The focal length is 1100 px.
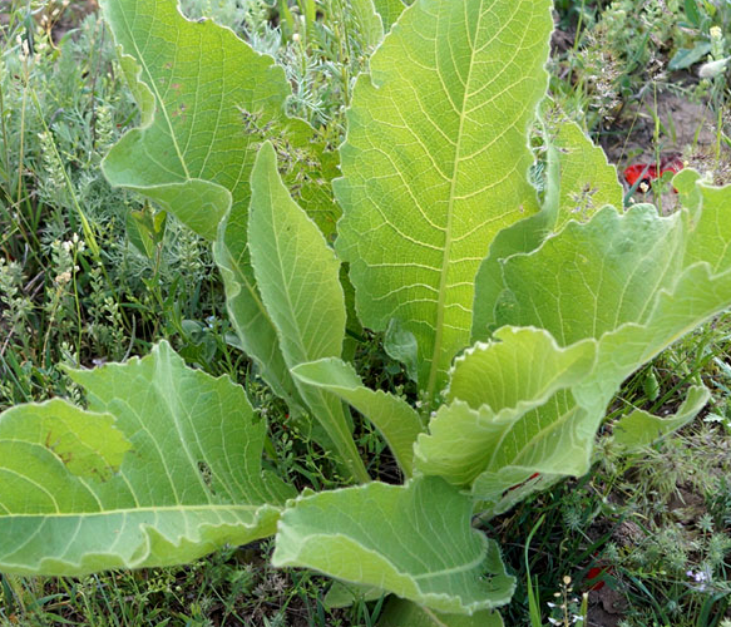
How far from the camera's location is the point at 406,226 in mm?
1960

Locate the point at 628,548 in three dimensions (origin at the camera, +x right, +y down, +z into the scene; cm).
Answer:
(48, 43, 202)

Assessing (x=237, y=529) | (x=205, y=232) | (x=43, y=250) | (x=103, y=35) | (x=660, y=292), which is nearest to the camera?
(x=660, y=292)

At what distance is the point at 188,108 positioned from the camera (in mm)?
2009

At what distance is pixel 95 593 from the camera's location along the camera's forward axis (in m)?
2.10

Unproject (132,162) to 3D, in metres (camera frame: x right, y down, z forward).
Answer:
(-0.40, -0.26, 1.88)

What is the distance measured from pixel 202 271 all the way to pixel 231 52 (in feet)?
2.16

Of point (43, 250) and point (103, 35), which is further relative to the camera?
point (103, 35)

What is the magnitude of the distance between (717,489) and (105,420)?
3.52 ft

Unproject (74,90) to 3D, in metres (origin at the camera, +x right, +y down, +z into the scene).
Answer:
(-0.74, -0.57, 2.82)

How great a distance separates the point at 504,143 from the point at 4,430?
91cm

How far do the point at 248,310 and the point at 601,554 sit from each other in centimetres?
78

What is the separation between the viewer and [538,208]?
190 centimetres

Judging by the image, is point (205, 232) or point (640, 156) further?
point (640, 156)

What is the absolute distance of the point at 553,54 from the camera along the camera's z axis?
3168 mm

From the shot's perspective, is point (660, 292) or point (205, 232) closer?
point (660, 292)

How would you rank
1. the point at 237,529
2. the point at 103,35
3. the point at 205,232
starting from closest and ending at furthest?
the point at 237,529 < the point at 205,232 < the point at 103,35

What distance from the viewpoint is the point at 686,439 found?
1.85 m

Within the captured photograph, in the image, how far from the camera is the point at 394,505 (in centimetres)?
162

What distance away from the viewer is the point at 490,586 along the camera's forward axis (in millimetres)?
1757

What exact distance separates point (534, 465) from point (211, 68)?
932 millimetres

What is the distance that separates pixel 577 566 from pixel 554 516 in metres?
0.10

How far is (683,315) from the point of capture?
1.46 m
